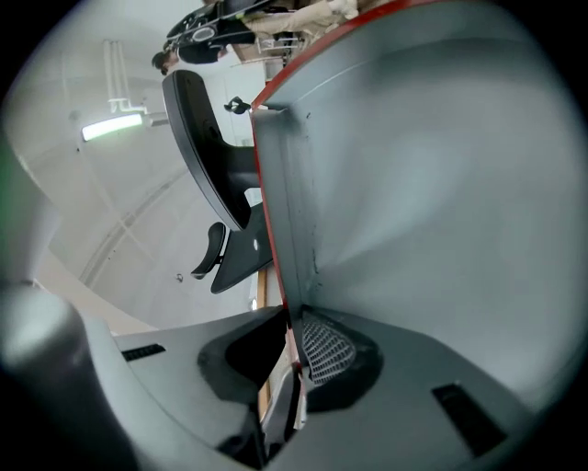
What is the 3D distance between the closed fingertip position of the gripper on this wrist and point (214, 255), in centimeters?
63.9

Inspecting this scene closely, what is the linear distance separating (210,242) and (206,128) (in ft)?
2.297

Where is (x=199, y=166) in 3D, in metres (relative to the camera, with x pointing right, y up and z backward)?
(-0.105, 0.080, -0.128)

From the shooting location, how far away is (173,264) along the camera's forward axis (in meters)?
2.563

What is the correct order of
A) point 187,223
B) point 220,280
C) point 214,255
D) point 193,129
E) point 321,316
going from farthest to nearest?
point 187,223, point 214,255, point 220,280, point 193,129, point 321,316

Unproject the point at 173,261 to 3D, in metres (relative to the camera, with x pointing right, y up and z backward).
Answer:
(-2.770, -0.541, -2.585)

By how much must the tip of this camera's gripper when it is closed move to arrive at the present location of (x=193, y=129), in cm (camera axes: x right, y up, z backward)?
(-10.1, 17.1, -0.1)

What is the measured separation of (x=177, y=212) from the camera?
2.932 meters

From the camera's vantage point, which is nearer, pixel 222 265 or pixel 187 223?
pixel 222 265

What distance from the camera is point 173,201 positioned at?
2774mm

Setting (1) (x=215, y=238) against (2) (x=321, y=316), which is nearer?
(2) (x=321, y=316)

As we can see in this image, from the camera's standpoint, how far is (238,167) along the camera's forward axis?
161mm

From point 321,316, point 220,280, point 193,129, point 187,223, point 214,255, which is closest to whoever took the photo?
point 321,316

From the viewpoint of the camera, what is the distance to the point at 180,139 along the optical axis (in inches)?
4.08

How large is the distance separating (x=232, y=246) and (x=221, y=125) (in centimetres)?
543.0

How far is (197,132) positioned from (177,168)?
14.598ft

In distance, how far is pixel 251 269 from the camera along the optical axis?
45.6 cm

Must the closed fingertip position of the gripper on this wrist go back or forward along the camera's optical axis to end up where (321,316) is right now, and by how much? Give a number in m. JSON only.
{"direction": "back", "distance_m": 0.032}

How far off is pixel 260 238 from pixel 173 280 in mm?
3315

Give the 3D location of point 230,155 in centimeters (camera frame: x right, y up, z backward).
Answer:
(-8.1, 10.5, -15.3)

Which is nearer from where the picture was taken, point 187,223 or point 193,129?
point 193,129

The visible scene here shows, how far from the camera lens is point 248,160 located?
0.526 feet

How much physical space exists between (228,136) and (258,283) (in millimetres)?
5752

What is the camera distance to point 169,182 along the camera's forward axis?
102.92 inches

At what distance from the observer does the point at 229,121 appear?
3.664 meters

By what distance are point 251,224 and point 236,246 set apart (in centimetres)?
12.7

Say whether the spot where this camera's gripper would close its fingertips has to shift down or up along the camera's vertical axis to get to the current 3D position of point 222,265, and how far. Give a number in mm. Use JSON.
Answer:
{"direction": "down", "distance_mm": 68}
